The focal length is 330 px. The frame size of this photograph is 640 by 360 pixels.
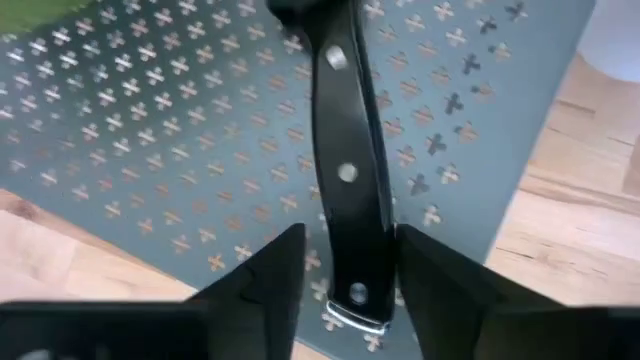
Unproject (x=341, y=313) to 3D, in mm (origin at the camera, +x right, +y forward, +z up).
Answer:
(6, 108, -44)

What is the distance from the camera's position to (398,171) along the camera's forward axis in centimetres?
11.9

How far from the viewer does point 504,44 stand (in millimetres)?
117

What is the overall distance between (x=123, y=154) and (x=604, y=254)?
306mm

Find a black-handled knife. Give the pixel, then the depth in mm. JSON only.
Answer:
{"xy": [349, 171], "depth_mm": 105}

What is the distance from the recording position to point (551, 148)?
0.242 m

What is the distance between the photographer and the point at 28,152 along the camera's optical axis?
137mm

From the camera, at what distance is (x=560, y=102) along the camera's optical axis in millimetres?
244

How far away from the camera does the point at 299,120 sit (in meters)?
0.124

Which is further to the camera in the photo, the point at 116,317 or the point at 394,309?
the point at 394,309

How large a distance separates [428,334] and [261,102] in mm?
97

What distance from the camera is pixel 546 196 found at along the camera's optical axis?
0.785 feet

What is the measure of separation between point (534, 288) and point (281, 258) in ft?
0.766

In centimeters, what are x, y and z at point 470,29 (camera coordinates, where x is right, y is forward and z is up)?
(5.4, 11.9, 5.6)

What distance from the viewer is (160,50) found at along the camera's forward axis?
134 millimetres

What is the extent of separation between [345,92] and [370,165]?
1.00 inches

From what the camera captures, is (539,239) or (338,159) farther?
(539,239)

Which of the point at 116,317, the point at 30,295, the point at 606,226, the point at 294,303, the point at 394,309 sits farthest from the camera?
the point at 30,295
